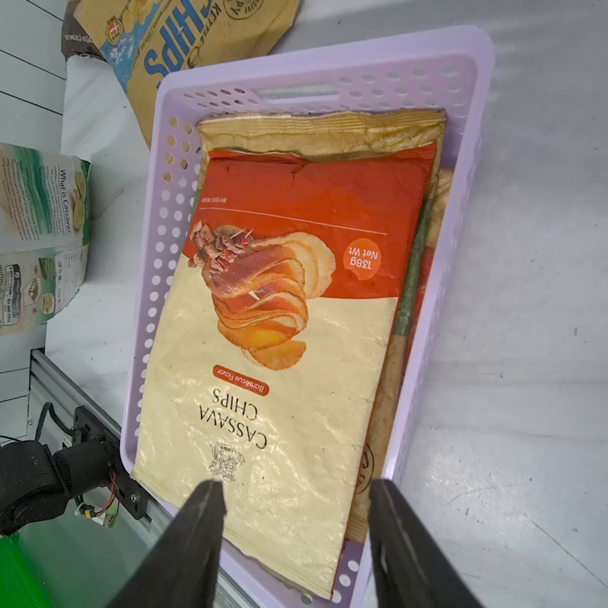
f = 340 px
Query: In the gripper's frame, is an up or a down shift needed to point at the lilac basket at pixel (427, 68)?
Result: Up
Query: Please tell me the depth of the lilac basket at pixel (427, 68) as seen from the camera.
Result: Around 17.7cm
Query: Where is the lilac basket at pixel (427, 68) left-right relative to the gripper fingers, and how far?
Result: 6.8cm right
